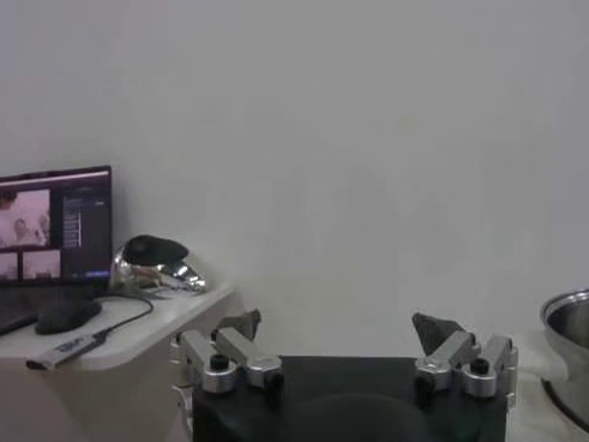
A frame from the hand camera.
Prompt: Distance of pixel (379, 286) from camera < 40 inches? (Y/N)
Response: Y

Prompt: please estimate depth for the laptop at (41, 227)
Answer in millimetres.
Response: 883 millimetres

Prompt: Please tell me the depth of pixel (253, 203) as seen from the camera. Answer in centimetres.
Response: 78.8 centimetres

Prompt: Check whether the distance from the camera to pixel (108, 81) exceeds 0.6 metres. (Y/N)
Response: Y

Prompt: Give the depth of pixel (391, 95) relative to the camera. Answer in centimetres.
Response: 70.4 centimetres

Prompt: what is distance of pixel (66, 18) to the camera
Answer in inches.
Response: 34.9 inches

